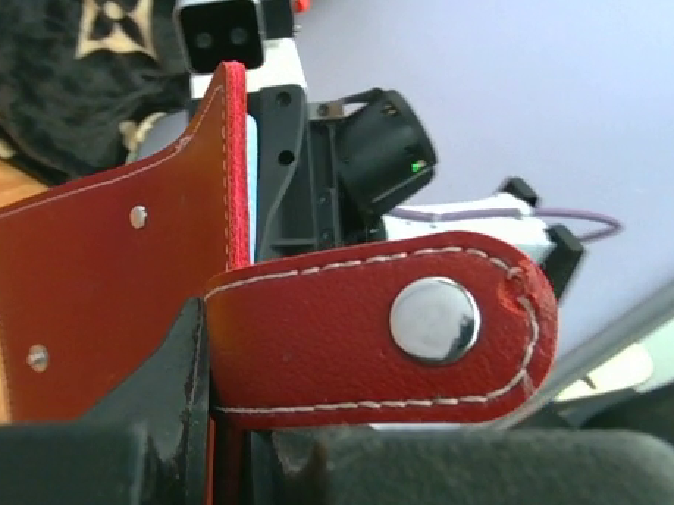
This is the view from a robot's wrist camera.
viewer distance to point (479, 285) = 80 mm.
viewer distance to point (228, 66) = 137 mm.
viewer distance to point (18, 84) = 714 mm.
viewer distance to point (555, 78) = 799 mm.
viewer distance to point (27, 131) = 750 mm.
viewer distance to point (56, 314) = 164 mm.
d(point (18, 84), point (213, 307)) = 752 mm.
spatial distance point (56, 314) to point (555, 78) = 752 mm.
